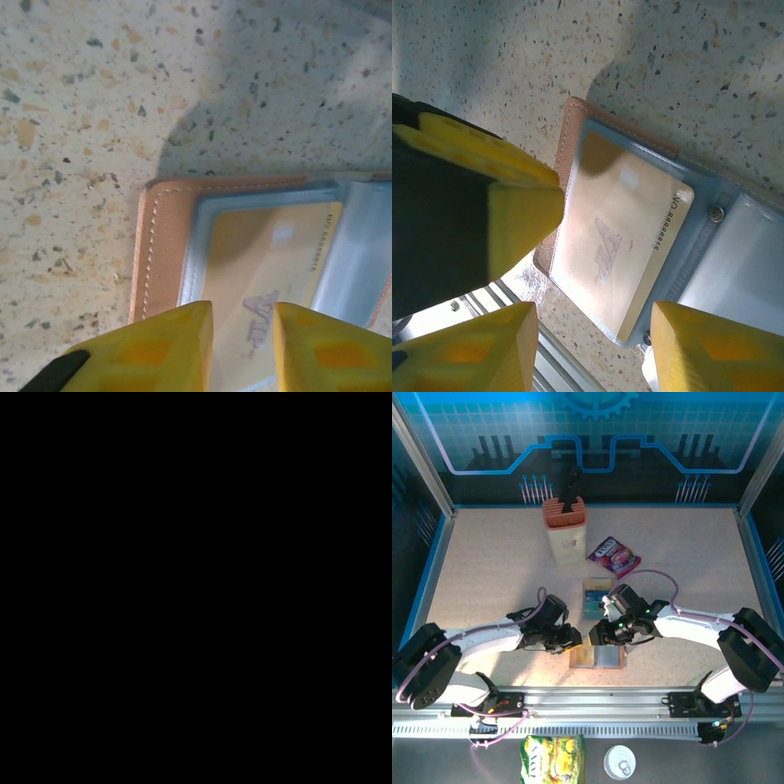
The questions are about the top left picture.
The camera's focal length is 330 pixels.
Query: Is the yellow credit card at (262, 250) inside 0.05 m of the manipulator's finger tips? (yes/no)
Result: yes
